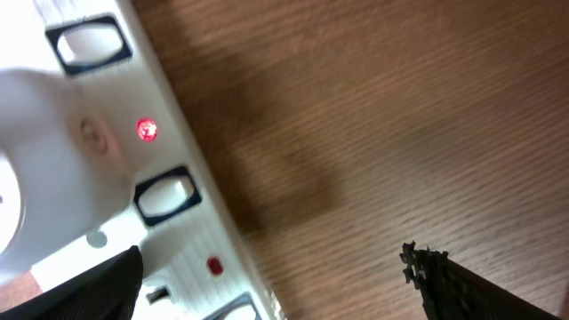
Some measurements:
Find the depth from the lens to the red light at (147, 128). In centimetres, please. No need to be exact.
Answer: 10
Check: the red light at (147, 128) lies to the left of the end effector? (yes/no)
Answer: yes
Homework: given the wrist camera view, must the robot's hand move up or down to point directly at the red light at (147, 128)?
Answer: up
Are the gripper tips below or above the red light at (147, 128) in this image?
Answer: below
